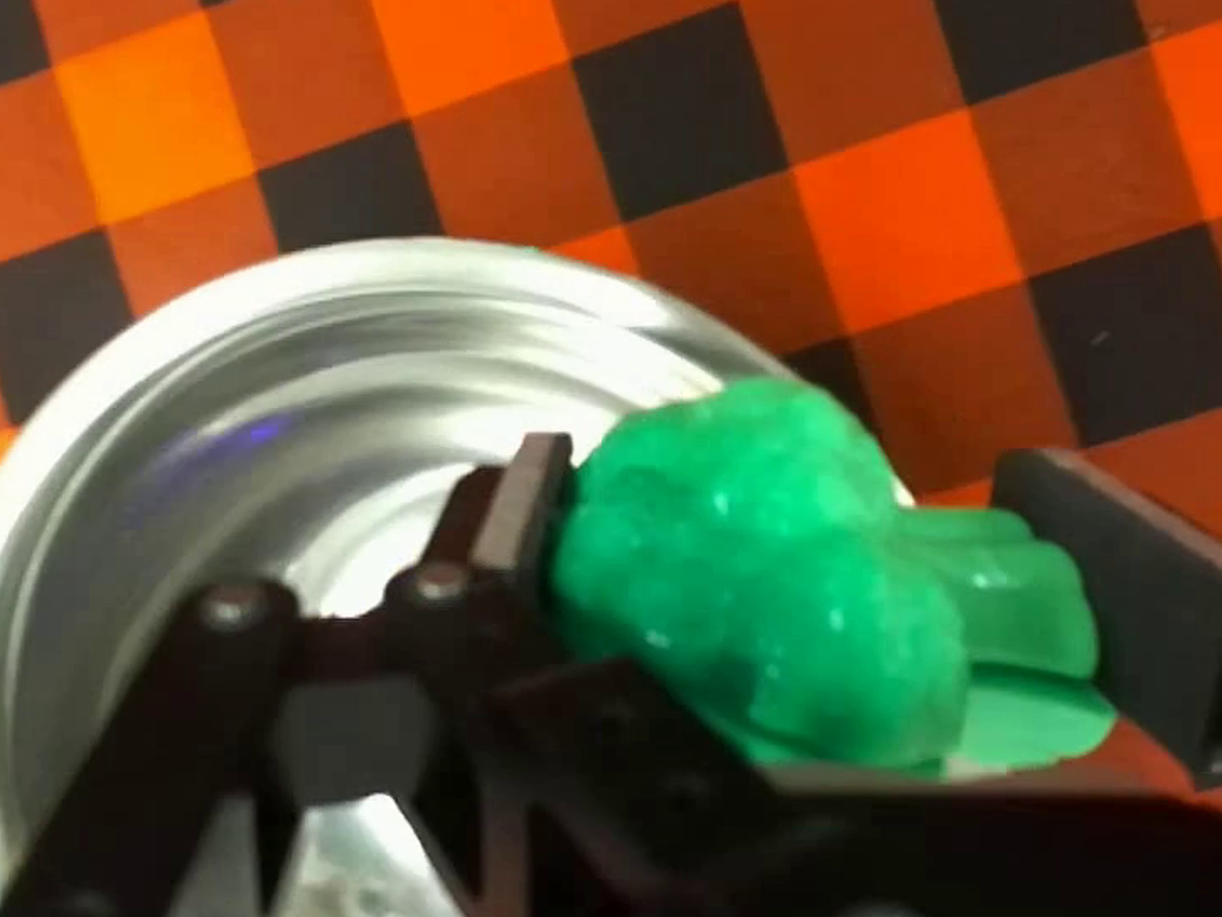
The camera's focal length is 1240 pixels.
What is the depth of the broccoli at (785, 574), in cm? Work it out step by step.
Physical span ~ 6.9 cm
Opposite edges: (590, 455), (1081, 754)
Apparent span = sqrt((1081 - 590)**2 + (754 - 455)**2) = 575 px
Depth = focal length * physical span / apparent span = 1240 * 6.9 / 575 = 14.9 cm
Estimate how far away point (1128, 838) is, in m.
0.092
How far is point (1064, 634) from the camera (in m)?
0.146
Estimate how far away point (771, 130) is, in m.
0.293
